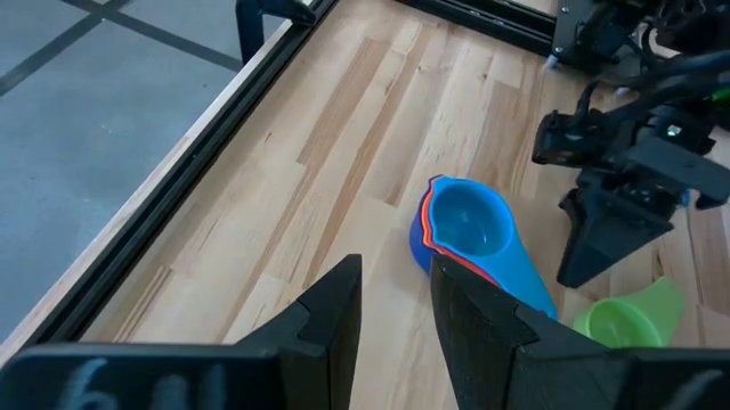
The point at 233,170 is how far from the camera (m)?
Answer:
Roughly 0.364 m.
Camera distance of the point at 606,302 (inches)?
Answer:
It's roughly 12.4 in from the lens.
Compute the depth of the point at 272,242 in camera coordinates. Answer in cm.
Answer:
I'd estimate 33.5 cm.
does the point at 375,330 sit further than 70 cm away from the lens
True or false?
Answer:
false
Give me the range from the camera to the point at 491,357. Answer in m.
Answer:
The point at 491,357 sits about 0.068 m away.
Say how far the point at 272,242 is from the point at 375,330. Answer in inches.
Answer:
4.8 in or so.
